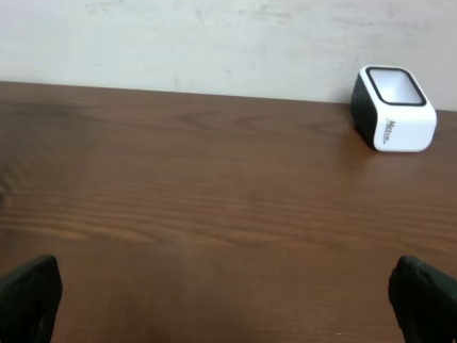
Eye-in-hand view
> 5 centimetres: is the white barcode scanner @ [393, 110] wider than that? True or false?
true
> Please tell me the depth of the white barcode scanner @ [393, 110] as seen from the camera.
approx. 45.8 centimetres
